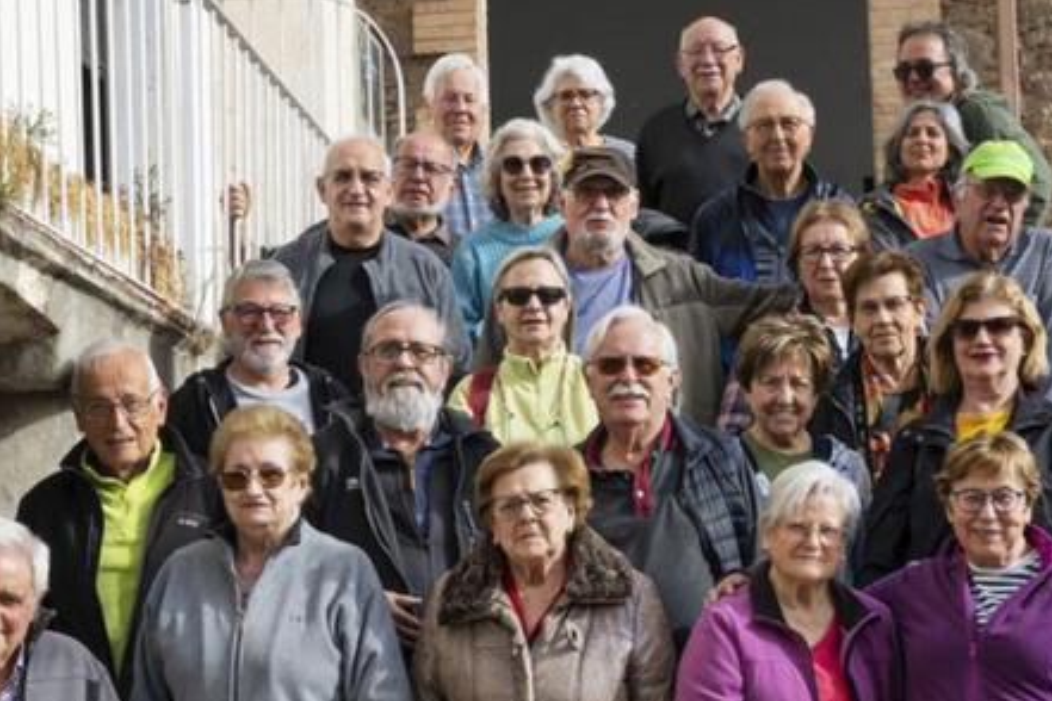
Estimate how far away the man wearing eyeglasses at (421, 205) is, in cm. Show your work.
Edges: (426, 130), (425, 247)
Actual span ≈ 35.0 cm
Span in the image = √((426 − 425)² + (247 − 130)²) = 117 px
Focal length ≈ 2250 px
Depth = focal length × actual span / span in the image = 2250 × 35.0 / 117 = 673.1 cm
